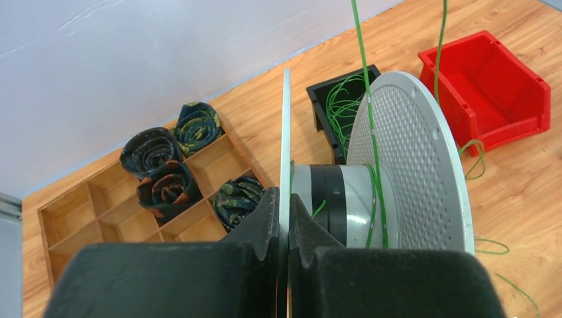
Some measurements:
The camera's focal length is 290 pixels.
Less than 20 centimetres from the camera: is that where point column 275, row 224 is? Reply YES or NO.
YES
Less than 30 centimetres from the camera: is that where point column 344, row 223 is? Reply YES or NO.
YES
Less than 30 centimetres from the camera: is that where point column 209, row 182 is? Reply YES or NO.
NO
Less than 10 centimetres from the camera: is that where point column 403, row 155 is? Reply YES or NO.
NO
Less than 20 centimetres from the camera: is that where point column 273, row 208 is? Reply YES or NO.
YES
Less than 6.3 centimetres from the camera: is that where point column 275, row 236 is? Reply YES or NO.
NO
